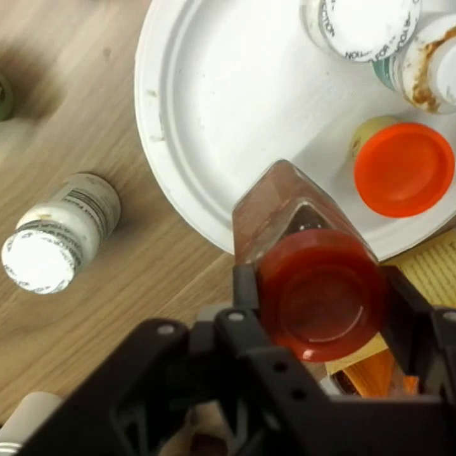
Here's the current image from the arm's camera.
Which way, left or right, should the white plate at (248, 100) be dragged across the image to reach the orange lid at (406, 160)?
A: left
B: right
B
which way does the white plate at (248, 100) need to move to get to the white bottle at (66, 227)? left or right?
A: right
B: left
B
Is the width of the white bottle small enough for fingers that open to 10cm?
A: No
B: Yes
B
